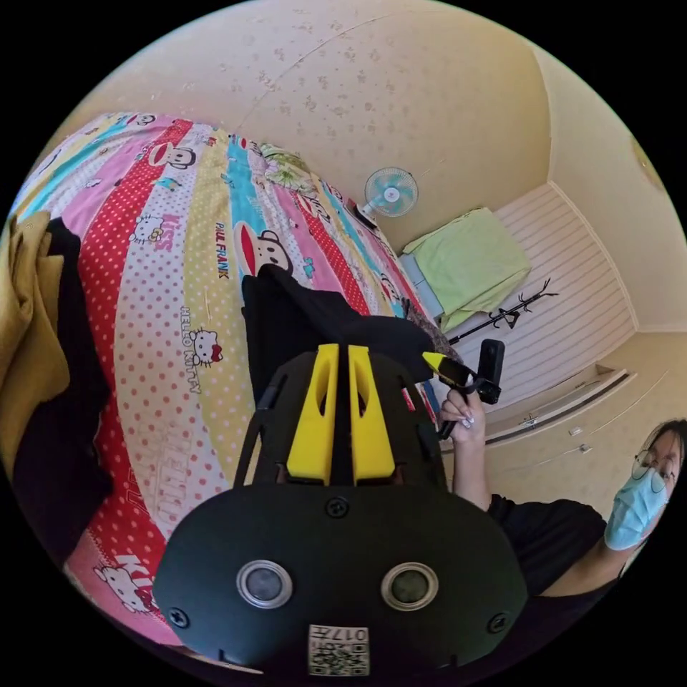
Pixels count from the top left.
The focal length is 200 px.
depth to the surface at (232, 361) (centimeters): 26.8
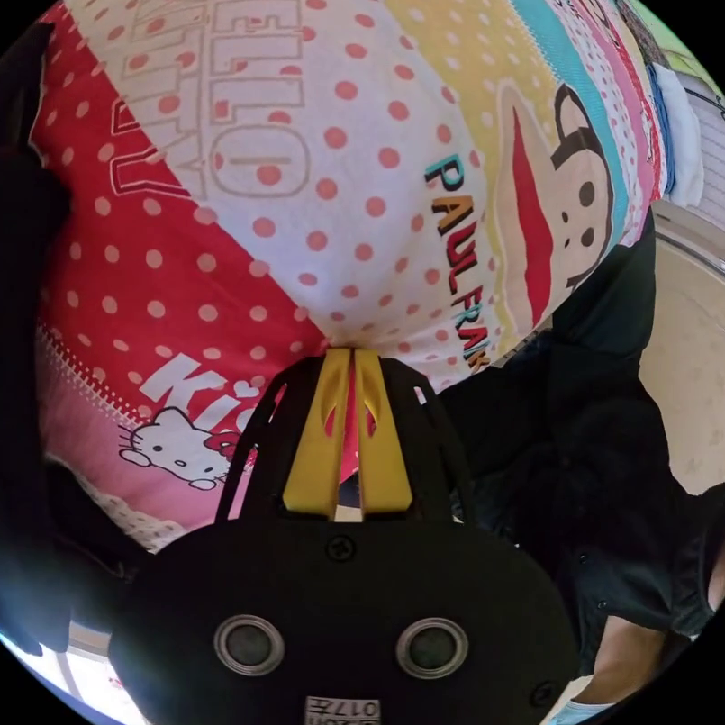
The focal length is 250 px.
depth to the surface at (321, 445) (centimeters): 7.7
